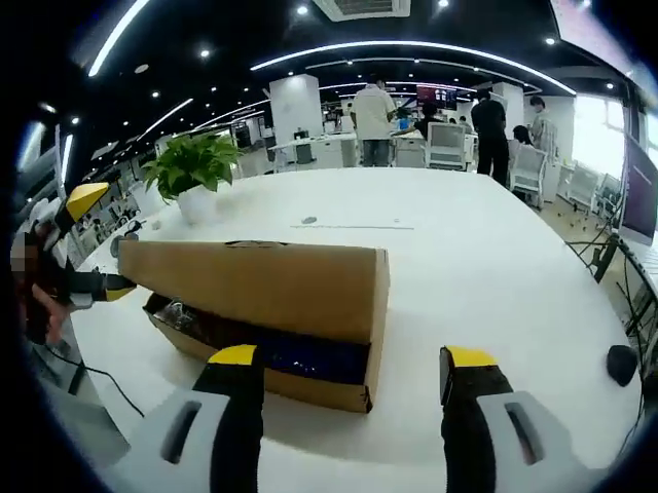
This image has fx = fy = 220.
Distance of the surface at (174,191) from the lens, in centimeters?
About 53.0 centimeters from the camera.
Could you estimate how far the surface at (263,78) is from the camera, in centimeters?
391.2 centimeters or so.
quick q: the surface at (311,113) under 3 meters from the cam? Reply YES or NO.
NO
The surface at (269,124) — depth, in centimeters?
513.9 centimeters, roughly.
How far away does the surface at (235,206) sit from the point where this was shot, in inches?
Maybe 28.3 inches.
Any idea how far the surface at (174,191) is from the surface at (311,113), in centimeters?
About 544.0 centimeters apart.
